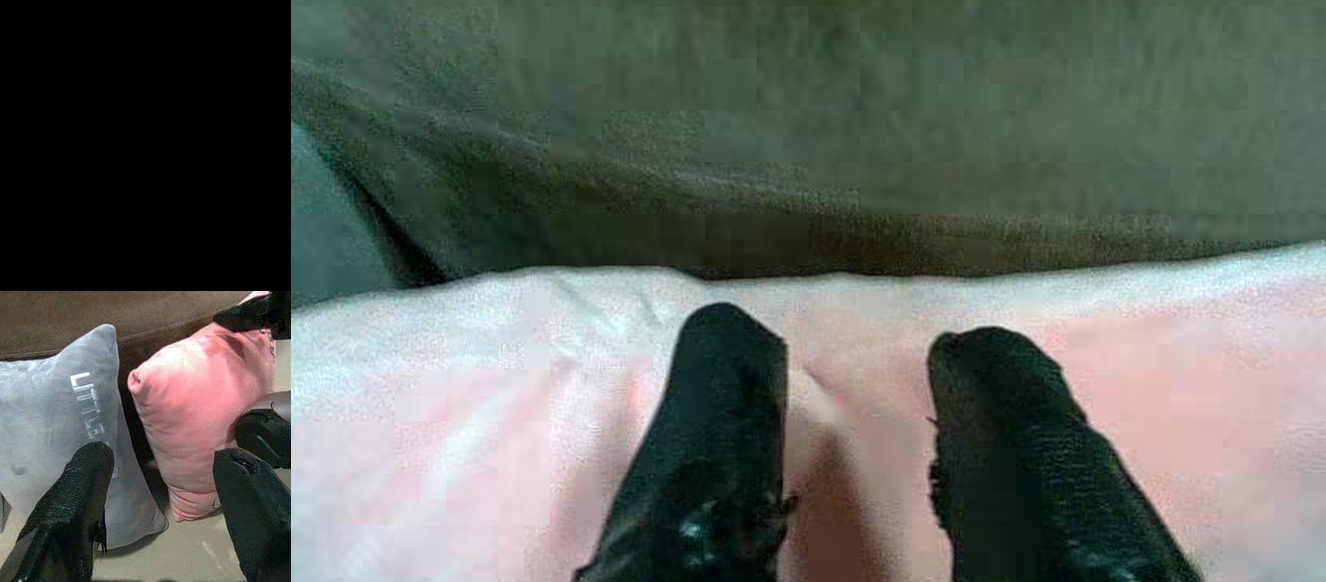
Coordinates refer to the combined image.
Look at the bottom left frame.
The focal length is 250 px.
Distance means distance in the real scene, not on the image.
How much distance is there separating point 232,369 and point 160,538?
382 mm

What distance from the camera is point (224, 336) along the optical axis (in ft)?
1.16

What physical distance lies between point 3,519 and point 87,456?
628mm

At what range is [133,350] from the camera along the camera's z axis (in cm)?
37.8

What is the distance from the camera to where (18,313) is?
13.89 inches

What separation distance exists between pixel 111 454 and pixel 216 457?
0.04m

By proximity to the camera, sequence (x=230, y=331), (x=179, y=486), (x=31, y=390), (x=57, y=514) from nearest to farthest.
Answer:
(x=57, y=514) < (x=31, y=390) < (x=230, y=331) < (x=179, y=486)

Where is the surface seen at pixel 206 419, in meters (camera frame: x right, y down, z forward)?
(0.087, -0.024, 0.356)

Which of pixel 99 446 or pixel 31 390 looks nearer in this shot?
pixel 99 446

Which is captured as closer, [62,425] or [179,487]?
[62,425]

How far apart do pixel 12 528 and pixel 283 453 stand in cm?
59.5

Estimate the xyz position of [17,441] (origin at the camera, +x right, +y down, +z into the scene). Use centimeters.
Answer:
(-15.1, 0.6, 29.1)

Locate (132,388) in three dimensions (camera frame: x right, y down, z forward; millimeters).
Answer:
(-17, -63, 327)

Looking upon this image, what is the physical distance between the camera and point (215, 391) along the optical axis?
1.129 ft

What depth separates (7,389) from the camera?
271 mm

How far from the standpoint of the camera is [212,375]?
339mm

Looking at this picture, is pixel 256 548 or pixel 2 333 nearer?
pixel 256 548

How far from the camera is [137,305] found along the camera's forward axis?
1.165 ft

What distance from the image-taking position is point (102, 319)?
0.35 m

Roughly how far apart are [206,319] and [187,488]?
29.9cm

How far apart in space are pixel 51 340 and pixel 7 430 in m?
0.15

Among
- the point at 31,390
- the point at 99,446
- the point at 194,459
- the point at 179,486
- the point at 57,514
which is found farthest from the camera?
the point at 179,486

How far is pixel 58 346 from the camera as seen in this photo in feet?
1.16
